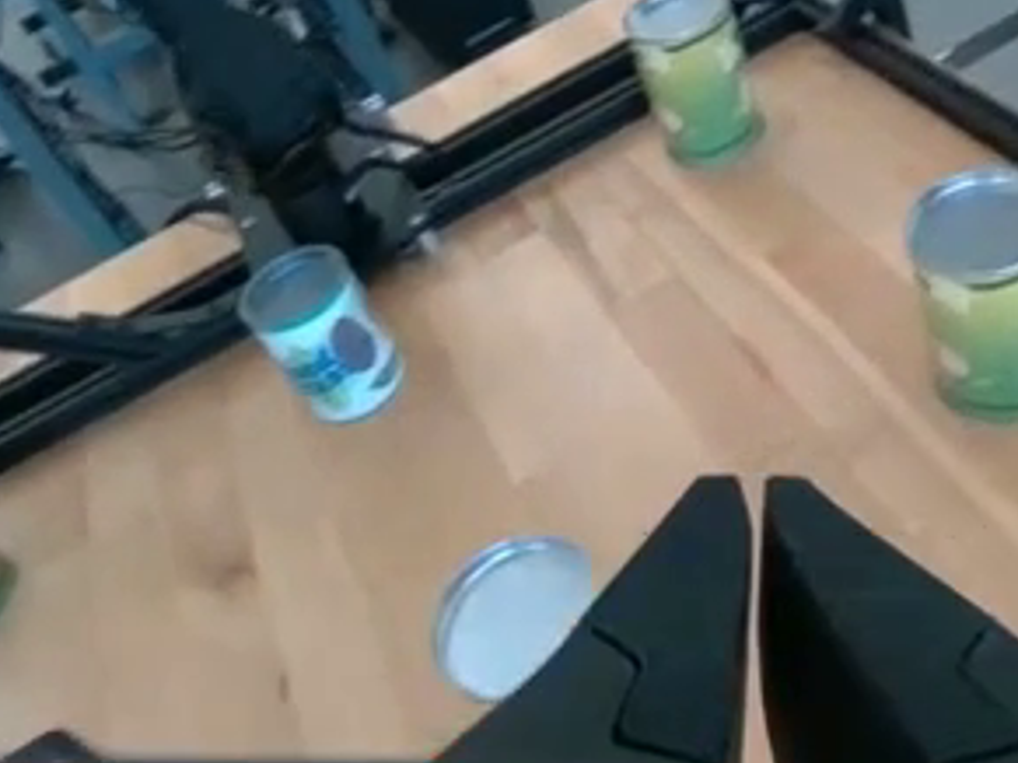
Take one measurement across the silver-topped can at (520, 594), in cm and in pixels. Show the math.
True span ≈ 6.7 cm
Edge pixels: (448, 680), (568, 539)
Span in the image = √((568 − 448)² + (680 − 539)²) = 185 px
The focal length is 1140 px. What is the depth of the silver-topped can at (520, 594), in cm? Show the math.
Depth = focal length × true span ÷ span in the image = 1140 × 6.7 ÷ 185 = 41.3 cm
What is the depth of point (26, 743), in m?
0.568
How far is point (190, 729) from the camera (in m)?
0.548
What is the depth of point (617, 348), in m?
0.646
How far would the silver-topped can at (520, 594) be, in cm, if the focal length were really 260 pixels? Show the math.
Depth = focal length × true span ÷ span in the image = 260 × 6.7 ÷ 185 = 9.4 cm
